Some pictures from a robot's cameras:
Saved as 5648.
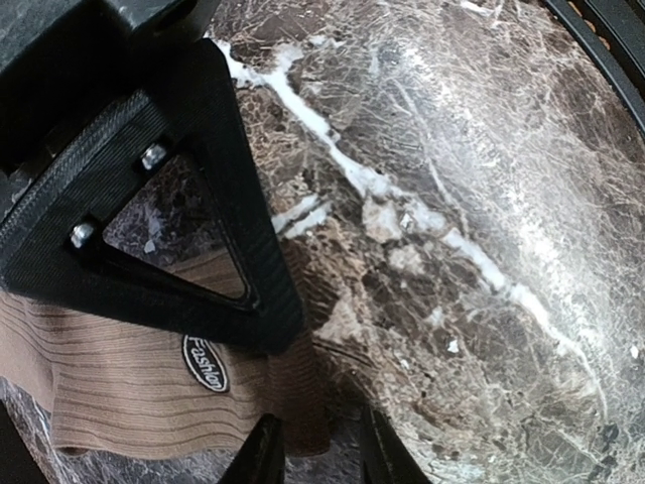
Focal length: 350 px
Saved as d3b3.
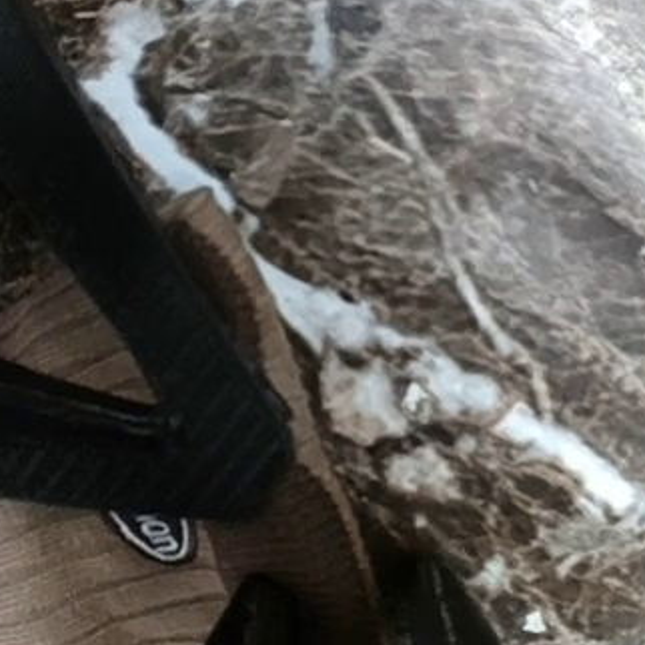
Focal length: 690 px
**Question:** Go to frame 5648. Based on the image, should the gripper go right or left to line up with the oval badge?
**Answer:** left

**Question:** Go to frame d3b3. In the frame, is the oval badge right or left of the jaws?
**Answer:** left

